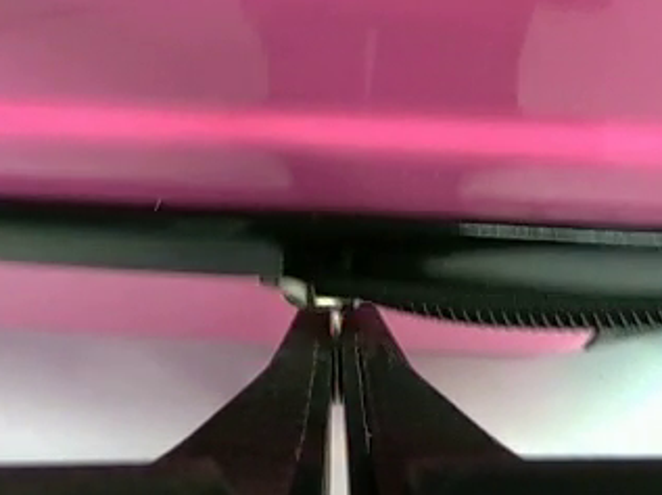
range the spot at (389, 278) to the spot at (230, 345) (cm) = 11.3
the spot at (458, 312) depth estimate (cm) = 13.2
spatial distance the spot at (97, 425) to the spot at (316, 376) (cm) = 13.4
